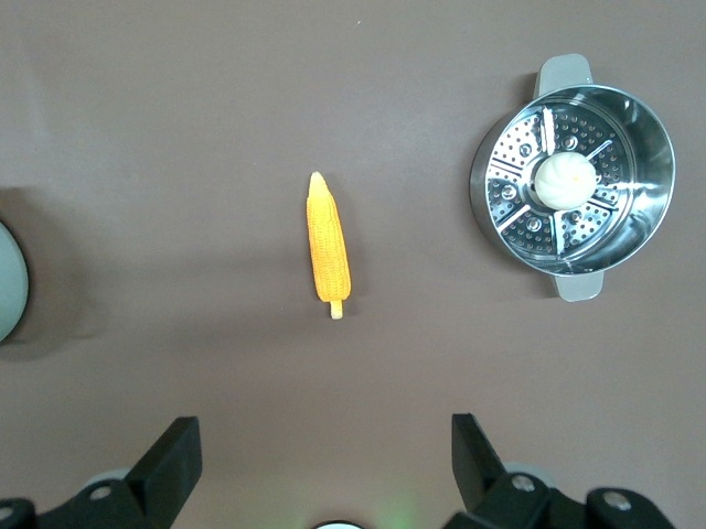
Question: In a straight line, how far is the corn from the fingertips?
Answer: Around 16.7 inches to the corn.

